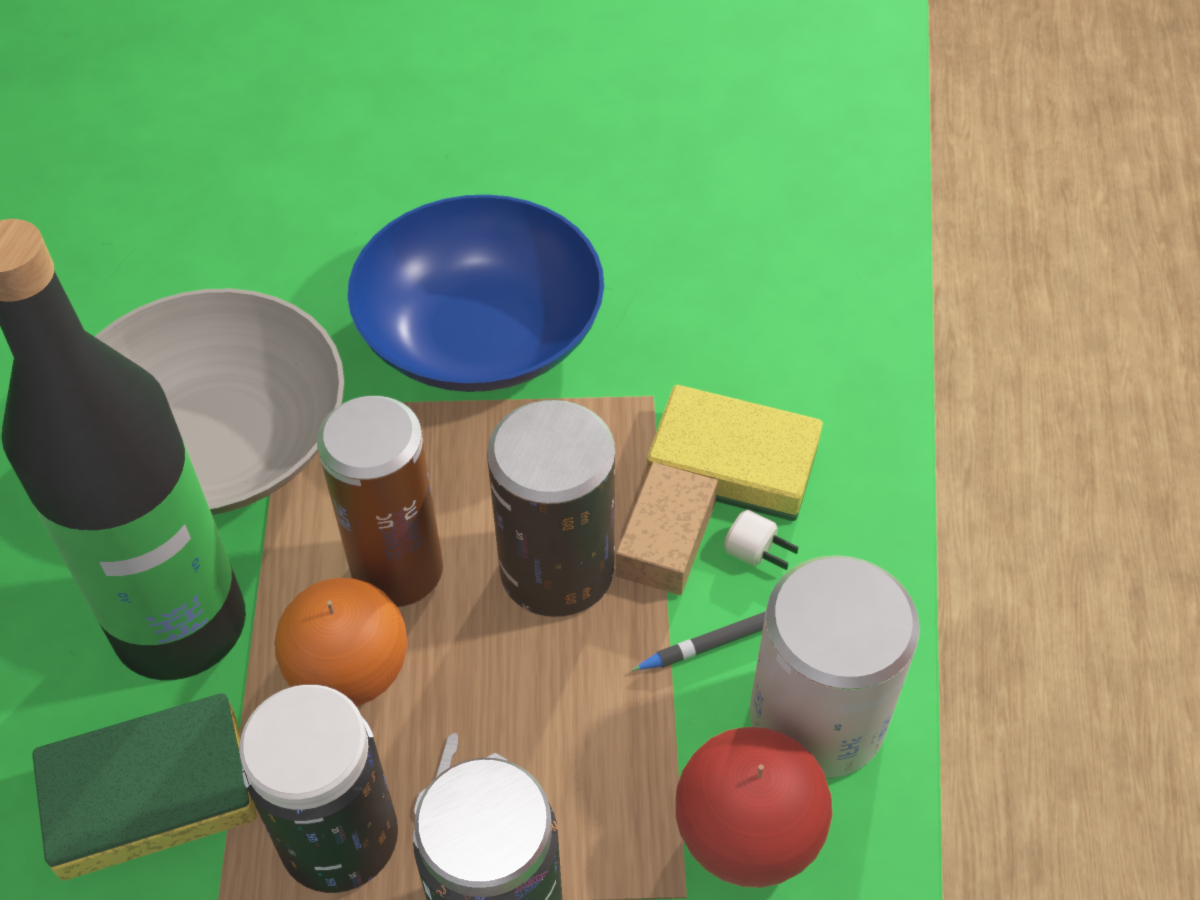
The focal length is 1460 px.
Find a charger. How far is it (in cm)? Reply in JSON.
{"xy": [755, 540], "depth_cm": 83.6}
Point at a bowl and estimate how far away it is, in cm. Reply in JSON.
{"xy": [237, 384], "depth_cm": 92.5}
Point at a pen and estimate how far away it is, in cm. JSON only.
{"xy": [704, 642], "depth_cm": 80.8}
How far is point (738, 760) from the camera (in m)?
0.70
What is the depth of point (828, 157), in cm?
105.9
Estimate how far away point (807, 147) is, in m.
1.07
